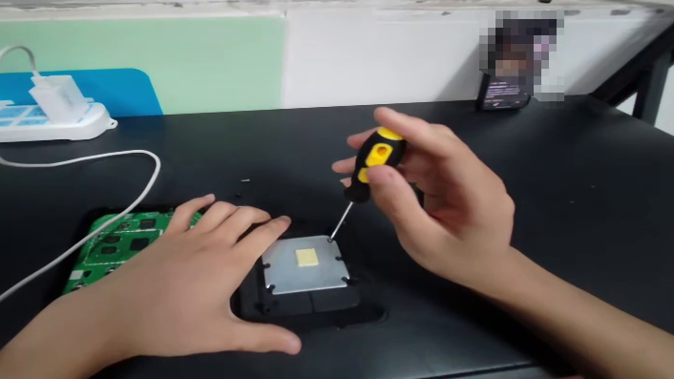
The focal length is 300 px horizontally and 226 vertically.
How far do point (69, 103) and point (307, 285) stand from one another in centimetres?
36.1

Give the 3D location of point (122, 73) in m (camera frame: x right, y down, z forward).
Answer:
(-0.275, -0.195, 0.314)

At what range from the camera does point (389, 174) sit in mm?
173

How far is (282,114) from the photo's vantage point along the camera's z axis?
435mm

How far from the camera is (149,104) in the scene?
1.214 feet

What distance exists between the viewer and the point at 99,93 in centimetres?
33.2

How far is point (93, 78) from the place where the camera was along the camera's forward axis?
1.021 feet

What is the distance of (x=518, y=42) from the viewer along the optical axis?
0.413 metres

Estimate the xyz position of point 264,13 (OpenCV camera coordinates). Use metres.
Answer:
(-0.079, -0.271, 0.299)

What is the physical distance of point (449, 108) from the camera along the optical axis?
512 millimetres

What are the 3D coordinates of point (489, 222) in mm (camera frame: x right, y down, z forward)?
(71, 19, 178)

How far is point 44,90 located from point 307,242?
35.0cm

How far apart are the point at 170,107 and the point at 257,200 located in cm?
24.7

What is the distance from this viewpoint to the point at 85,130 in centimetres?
30.9

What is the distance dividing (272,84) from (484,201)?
0.338 meters

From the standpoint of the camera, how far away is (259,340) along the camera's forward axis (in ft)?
0.694
